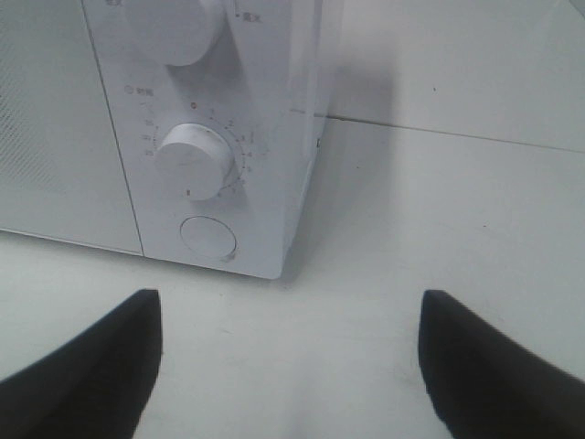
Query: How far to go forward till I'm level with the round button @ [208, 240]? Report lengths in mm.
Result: Approximately 156 mm.
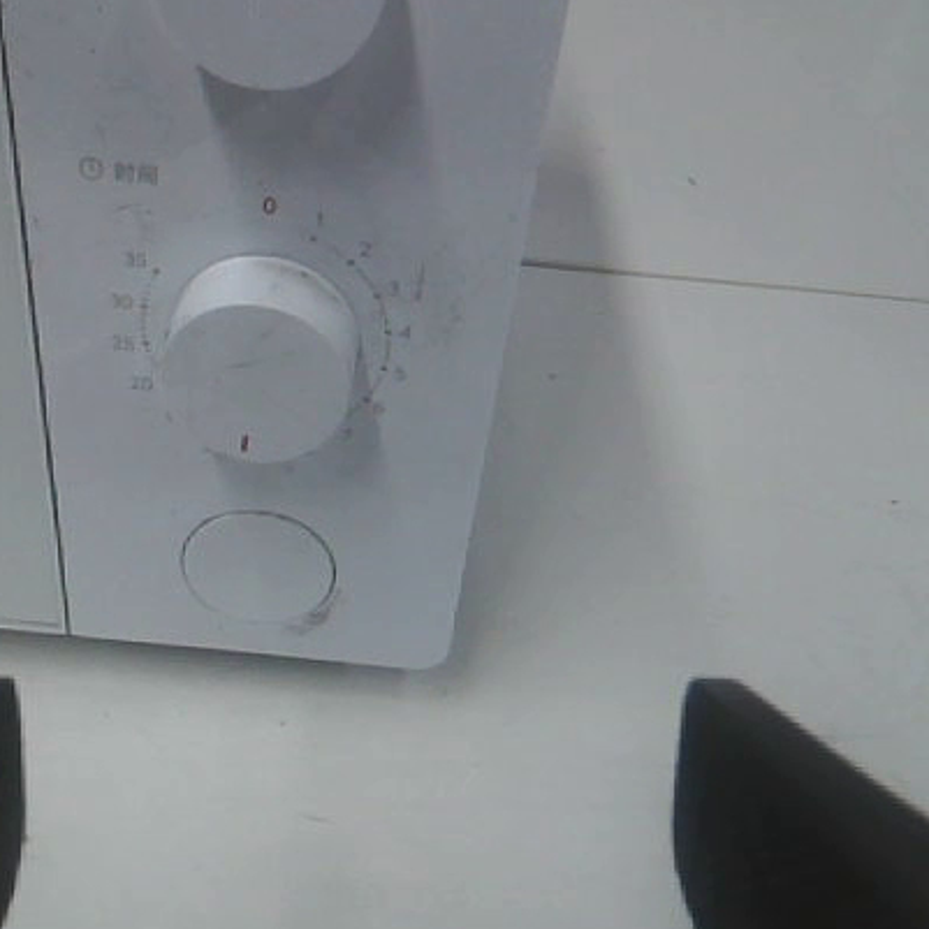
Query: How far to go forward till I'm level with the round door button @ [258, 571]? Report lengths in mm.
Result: Approximately 138 mm.
